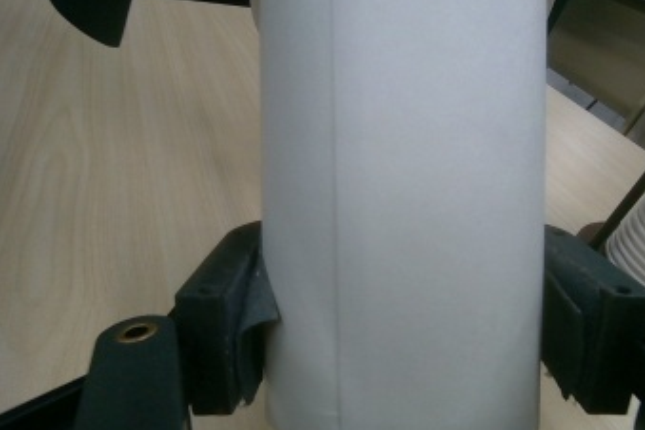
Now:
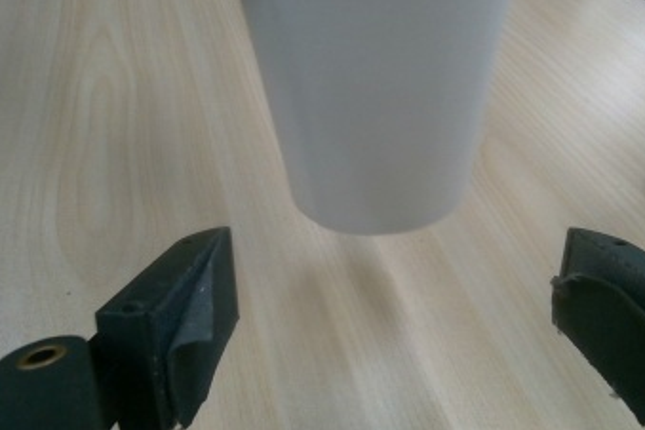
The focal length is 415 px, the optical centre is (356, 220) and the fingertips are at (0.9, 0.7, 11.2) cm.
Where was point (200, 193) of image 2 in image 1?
[141, 263]
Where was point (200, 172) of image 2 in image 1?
[143, 243]
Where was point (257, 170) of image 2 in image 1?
[199, 242]
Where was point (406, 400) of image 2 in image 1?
out of view
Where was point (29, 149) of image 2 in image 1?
out of view
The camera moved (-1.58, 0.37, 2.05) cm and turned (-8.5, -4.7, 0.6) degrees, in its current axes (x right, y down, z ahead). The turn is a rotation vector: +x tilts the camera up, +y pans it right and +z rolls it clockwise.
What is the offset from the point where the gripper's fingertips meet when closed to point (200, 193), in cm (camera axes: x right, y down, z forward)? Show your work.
In image 1: (141, 263)
Lens distortion: small, but there's too little parallax to triangulate reliably
Estimated depth ≈ 17.1 cm
Right of the camera = (x − centre x) × depth ÷ focal length = (200 − 356) × 17.1 ÷ 415 = -6.4 cm
Down from the camera = (y − centre y) × depth ÷ focal length = (193 − 220) × 17.1 ÷ 415 = -1.1 cm
From the fingertips = (right, down, depth) − fingertips = (-6.4, -1.1, 17.1) − (0.9, 0.7, 11.2) = (-7.3, -1.8, 5.9) cm
Between the fingers? no
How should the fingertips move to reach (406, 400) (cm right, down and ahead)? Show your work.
In image 1: out of view, so can't triangulate
Estimated depth ≈ 13.2 cm
Right of the camera = (x − centre x) × depth ÷ focal length = (406 − 356) × 13.2 ÷ 415 = 1.6 cm
Down from the camera = (y − centre y) × depth ÷ focal length = (400 − 220) × 13.2 ÷ 415 = 5.7 cm
From the fingertips = (right, down, depth) − fingertips = (1.6, 5.7, 13.2) − (0.9, 0.7, 11.2) = (0.7, 5.0, 2.0) cm
Between the fingers? no
